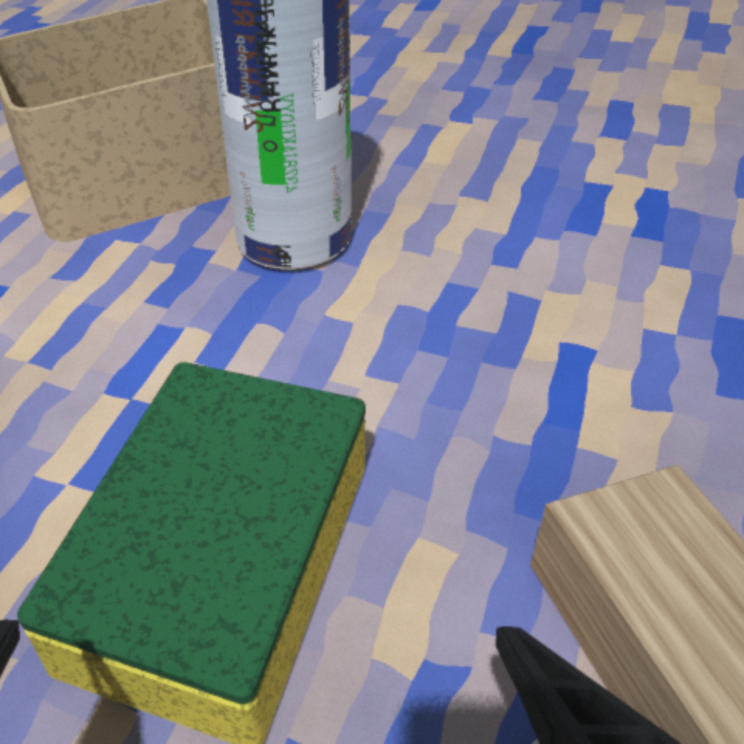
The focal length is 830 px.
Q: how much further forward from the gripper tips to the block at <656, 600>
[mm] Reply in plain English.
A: Counting only the direction the gripper points, the block at <656, 600> is ahead of the jaw tips by 34 mm.
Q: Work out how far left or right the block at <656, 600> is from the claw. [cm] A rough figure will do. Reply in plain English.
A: Compared with the fingertips, the block at <656, 600> sits off to the side by 10 cm right.
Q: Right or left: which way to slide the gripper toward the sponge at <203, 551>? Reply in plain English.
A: Compared with the jaws, the sponge at <203, 551> is off to the left.
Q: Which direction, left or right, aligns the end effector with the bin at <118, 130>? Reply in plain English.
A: In this image, the bin at <118, 130> sits on the gripper's left.
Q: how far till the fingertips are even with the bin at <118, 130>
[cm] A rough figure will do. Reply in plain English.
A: Projected onto the approach axis, the distance from the fingertips to the bin at <118, 130> comes to 24 cm.
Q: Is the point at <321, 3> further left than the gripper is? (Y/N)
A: N
